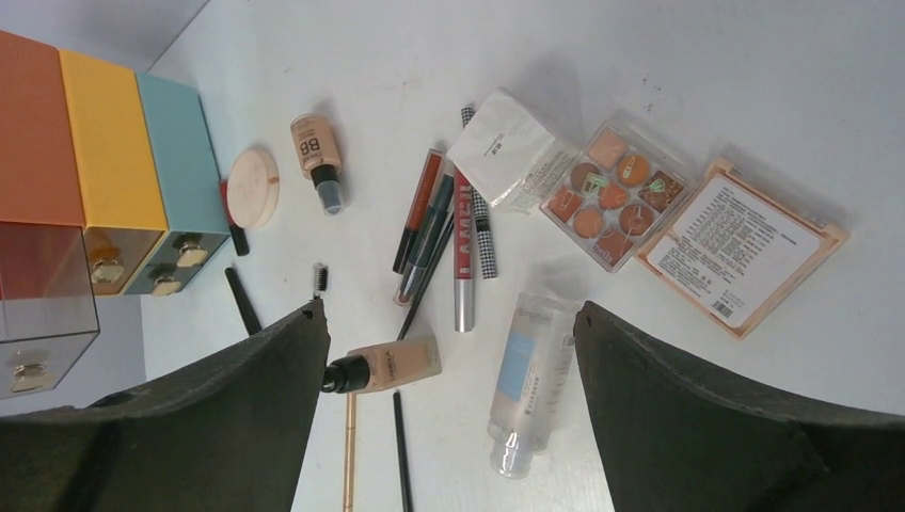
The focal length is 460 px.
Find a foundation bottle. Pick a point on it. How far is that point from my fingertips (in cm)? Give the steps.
Where the fingertips would meet: pixel (451, 308), depth ≈ 14.9 cm
Foundation bottle: pixel (381, 367), depth ≈ 31.6 cm
Forward = object depth − fingertip depth = 31.6 − 14.9 = 16.7 cm
Right of the fingertips ≈ -5.0 cm
Down from the fingertips ≈ 5.9 cm
Total distance = √(forward² + right² + down²) = √(16.7² + (-5.0)² + 5.9²) = 18.4 cm
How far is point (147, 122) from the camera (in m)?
0.536
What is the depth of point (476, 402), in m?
0.341
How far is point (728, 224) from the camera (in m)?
0.236
